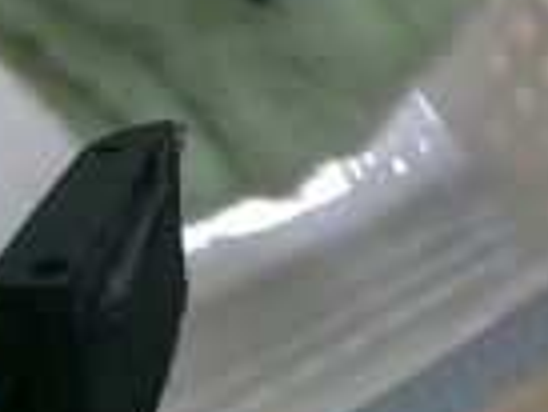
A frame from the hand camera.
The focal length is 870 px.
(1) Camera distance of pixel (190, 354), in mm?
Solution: around 231 mm
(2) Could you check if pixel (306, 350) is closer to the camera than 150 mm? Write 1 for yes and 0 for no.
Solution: 0
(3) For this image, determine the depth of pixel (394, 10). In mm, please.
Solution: around 124 mm
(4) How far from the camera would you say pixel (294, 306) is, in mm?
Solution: around 244 mm
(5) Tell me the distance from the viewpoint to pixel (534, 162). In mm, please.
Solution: around 264 mm
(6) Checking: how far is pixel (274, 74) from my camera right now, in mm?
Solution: around 127 mm
